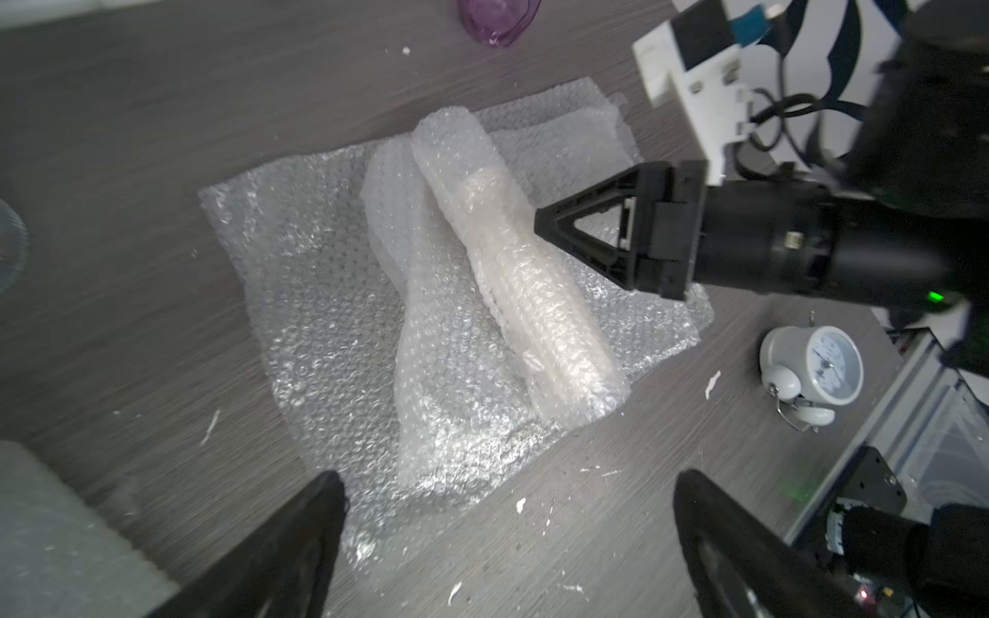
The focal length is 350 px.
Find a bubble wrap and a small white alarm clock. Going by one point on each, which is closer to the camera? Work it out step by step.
Bubble wrap: at (324, 303), depth ≈ 27.8 cm
Small white alarm clock: at (808, 359), depth ≈ 34.6 cm
Comparison: 27.8 < 34.6
Closer to the camera: bubble wrap
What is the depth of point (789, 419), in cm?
39.0
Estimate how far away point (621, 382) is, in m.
0.26
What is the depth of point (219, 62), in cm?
30.1
